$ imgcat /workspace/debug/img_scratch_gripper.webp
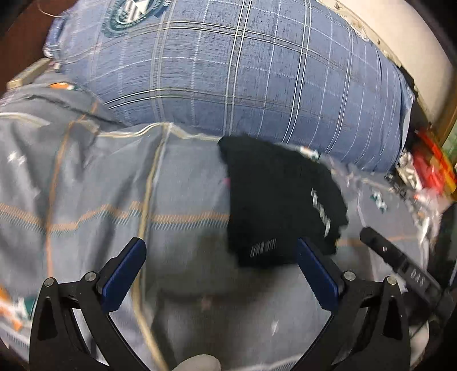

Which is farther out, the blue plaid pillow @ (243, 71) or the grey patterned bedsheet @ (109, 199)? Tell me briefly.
Looks like the blue plaid pillow.
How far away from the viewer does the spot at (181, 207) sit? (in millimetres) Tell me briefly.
I'd say 231 millimeters.
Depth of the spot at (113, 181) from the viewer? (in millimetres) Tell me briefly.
227 millimeters or so.
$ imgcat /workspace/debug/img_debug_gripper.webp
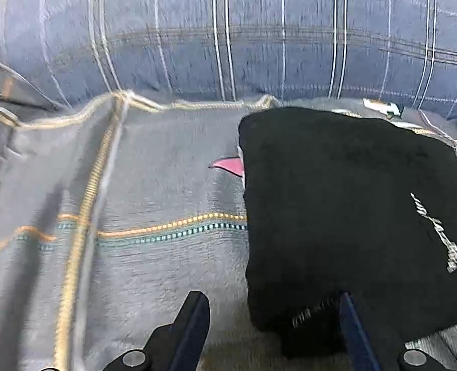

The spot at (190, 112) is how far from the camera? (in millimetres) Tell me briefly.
The spot at (190, 112) sits about 369 millimeters away.
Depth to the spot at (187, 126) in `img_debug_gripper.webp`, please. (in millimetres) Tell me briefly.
340 millimeters from the camera.
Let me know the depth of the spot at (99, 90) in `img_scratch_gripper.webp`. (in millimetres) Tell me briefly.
Estimated at 276 millimeters.
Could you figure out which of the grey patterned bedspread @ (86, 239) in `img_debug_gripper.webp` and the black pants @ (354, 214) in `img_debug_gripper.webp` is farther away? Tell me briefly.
The grey patterned bedspread is the farther one.
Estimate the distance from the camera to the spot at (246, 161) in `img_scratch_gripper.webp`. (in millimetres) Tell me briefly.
Its depth is about 232 millimeters.
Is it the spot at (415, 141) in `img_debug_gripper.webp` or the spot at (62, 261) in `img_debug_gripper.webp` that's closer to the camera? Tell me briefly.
That's the spot at (62, 261) in `img_debug_gripper.webp`.
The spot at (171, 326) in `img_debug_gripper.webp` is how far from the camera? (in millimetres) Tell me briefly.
Around 92 millimeters.
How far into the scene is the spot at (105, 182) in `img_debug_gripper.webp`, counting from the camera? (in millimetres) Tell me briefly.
It's 268 millimeters away.
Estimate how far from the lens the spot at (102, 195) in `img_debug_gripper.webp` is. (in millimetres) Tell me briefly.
Maybe 255 millimeters.
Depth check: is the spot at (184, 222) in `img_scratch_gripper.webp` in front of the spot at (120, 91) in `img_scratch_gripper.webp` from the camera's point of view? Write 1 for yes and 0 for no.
1
